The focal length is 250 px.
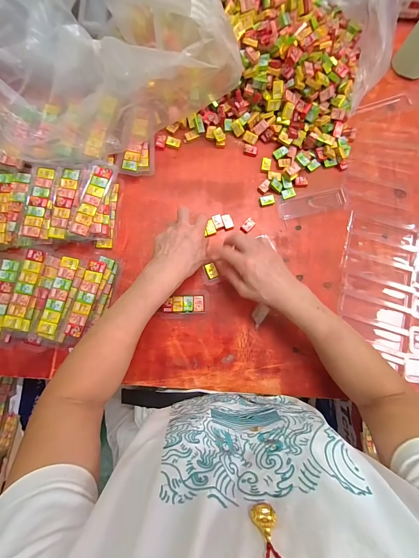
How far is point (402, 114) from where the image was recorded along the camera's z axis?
1.694 feet

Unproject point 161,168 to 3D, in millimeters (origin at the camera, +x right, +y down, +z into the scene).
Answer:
(-89, -203, 459)

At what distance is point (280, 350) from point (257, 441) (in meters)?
0.186

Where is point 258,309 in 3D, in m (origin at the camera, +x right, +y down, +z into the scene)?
(0.086, 0.053, 0.434)

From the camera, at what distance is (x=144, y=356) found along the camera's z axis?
0.408m

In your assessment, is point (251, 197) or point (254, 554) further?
point (251, 197)

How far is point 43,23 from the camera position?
1.326 ft

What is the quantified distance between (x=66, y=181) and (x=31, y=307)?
0.698ft

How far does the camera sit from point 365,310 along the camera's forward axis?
1.465 ft

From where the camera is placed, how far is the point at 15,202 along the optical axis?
1.356 ft

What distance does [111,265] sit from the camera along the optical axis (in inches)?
15.93

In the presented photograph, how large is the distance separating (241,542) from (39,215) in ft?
1.558

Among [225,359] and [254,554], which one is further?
[225,359]

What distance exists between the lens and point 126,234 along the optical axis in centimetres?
44.1

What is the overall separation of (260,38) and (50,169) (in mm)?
423

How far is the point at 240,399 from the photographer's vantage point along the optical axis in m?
0.351

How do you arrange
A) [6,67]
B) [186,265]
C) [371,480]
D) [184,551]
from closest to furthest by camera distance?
[184,551], [371,480], [186,265], [6,67]

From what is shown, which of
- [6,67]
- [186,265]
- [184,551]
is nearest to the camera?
[184,551]

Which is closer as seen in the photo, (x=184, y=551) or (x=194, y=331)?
(x=184, y=551)

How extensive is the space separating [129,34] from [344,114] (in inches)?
16.21

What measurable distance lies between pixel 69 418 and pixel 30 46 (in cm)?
55.3

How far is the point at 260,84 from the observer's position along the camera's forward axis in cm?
44.4

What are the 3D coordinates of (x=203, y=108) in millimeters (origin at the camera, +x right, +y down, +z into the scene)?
(-11, -326, 478)
